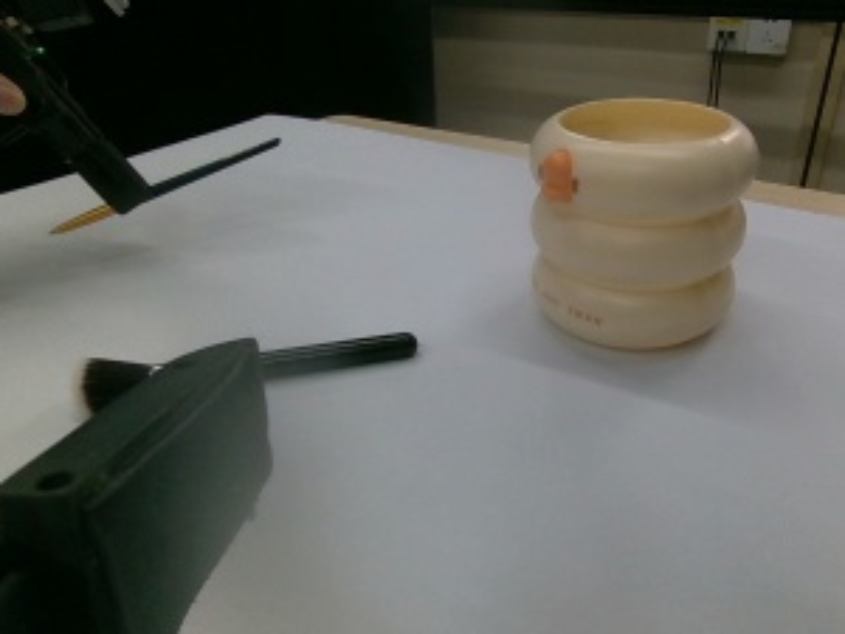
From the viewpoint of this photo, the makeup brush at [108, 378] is 10.4 inches away.
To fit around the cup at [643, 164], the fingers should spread 3.7 inches.
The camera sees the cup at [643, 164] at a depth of 9.6 inches.
